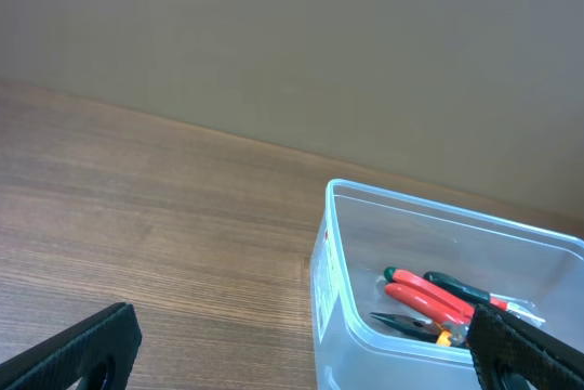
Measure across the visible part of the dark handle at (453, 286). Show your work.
Real size: about 7.3 cm
Edges: (424, 274), (489, 302)
Apparent size = sqrt((489 - 424)^2 + (302 - 274)^2) = 71 px
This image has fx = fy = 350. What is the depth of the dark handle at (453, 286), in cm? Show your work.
Distance from the camera = focal length * real size / apparent size = 350 * 7.3 / 71 = 36.0 cm
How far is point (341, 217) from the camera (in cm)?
35.3
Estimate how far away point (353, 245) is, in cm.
37.3
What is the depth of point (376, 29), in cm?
52.7
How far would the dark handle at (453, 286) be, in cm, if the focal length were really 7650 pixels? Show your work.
Distance from the camera = focal length * real size / apparent size = 7650 * 7.3 / 71 = 786.5 cm
